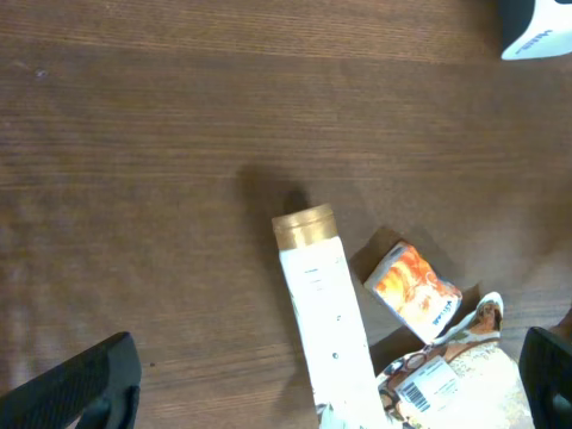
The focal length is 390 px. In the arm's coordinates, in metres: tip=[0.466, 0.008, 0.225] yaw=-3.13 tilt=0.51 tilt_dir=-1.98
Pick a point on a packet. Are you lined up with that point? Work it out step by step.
Packet: pixel (420, 297)
Going straight down, the gripper lands at: (268, 255)
Error right in the picture: about 0.125 m
Error up in the picture: about -0.034 m
Picture right, in the arm's axes = (cos(yaw), sin(yaw)) = (cos(-3.13), sin(-3.13)) = (-1.000, -0.012)
Picture up, in the arm's axes = (-sin(yaw), cos(yaw)) = (0.012, -1.000)
Move = error right * picture right + error up * picture up = 0.125 * (-1.000, -0.012) + (-0.034) * (0.012, -1.000) = (-0.125, 0.033) m
Target = tip + move = (0.466, 0.008) + (-0.125, 0.033) = (0.341, 0.041) m
Length of the move = sqrt((-0.125)^2 + 0.033^2) = 0.129 m
Lined up (within 0.02 m)? 0.129 >= 0.02, so no
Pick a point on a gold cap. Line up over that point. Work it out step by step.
Gold cap: pixel (305, 227)
Going straight down, the gripper lands at: (268, 255)
Error right in the picture: about 0.023 m
Error up in the picture: about 0.025 m
Picture right, in the arm's axes = (cos(yaw), sin(yaw)) = (cos(-3.13), sin(-3.13)) = (-1.000, -0.012)
Picture up, in the arm's axes = (-sin(yaw), cos(yaw)) = (0.012, -1.000)
Move = error right * picture right + error up * picture up = 0.023 * (-1.000, -0.012) + 0.025 * (0.012, -1.000) = (-0.023, -0.025) m
Target = tip + move = (0.466, 0.008) + (-0.023, -0.025) = (0.443, -0.017) m
Length of the move = sqrt((-0.023)^2 + (-0.025)^2) = 0.034 m
Lined up to begin with (within 0.02 m)? 0.034 >= 0.02, so no
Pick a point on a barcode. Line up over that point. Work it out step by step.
Barcode: pixel (411, 392)
Going straight down, the gripper lands at: (268, 255)
Error right in the picture: about 0.117 m
Error up in the picture: about -0.113 m
Picture right, in the arm's axes = (cos(yaw), sin(yaw)) = (cos(-3.13), sin(-3.13)) = (-1.000, -0.012)
Picture up, in the arm's axes = (-sin(yaw), cos(yaw)) = (0.012, -1.000)
Move = error right * picture right + error up * picture up = 0.117 * (-1.000, -0.012) + (-0.113) * (0.012, -1.000) = (-0.118, 0.112) m
Target = tip + move = (0.466, 0.008) + (-0.118, 0.112) = (0.348, 0.120) m
Length of the move = sqrt((-0.118)^2 + 0.112^2) = 0.163 m
Lined up to begin with (within 0.02 m)? 0.163 >= 0.02, so no
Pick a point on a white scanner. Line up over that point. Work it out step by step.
White scanner: pixel (552, 28)
Going straight down, the gripper lands at: (268, 255)
Error right in the picture: about 0.225 m
Error up in the picture: about 0.190 m
Picture right, in the arm's axes = (cos(yaw), sin(yaw)) = (cos(-3.13), sin(-3.13)) = (-1.000, -0.012)
Picture up, in the arm's axes = (-sin(yaw), cos(yaw)) = (0.012, -1.000)
Move = error right * picture right + error up * picture up = 0.225 * (-1.000, -0.012) + 0.190 * (0.012, -1.000) = (-0.223, -0.193) m
Target = tip + move = (0.466, 0.008) + (-0.223, -0.193) = (0.243, -0.185) m
Length of the move = sqrt((-0.223)^2 + (-0.193)^2) = 0.295 m
Lined up to begin with (within 0.02 m)? 0.295 >= 0.02, so no
